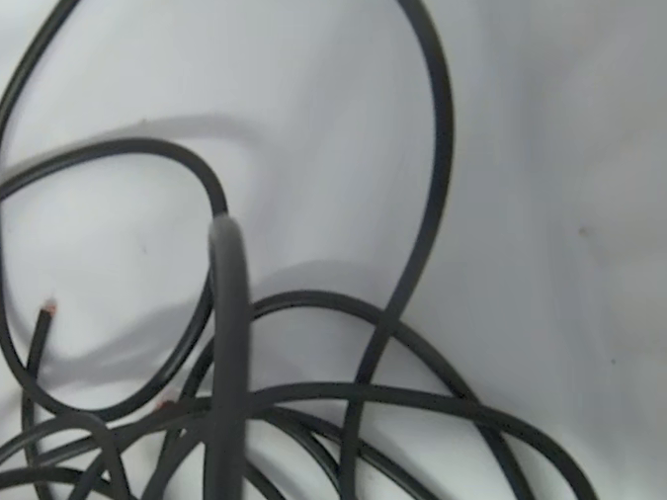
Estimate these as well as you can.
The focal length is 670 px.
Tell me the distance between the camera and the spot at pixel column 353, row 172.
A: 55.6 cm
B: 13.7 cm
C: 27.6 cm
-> B: 13.7 cm
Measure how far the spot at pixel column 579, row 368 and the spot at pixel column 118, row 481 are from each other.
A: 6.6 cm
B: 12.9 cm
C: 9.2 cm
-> C: 9.2 cm
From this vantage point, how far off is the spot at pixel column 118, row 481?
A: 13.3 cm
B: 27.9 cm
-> A: 13.3 cm
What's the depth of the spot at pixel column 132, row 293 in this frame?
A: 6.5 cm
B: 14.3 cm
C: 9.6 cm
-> B: 14.3 cm
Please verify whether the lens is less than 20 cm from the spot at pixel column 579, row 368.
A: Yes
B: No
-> A: Yes
